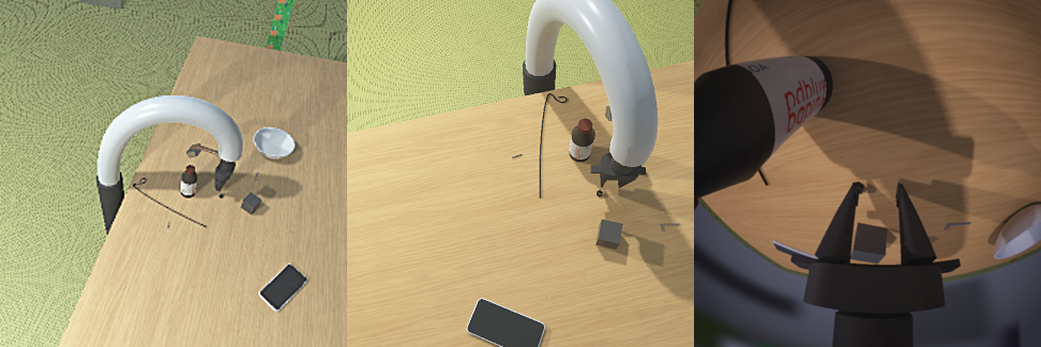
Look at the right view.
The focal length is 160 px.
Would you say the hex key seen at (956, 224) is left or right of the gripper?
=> Right
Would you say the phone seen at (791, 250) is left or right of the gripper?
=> Left
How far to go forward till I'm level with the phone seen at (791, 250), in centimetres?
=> 1.4 cm
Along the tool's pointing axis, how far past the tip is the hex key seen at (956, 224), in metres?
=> 0.008 m
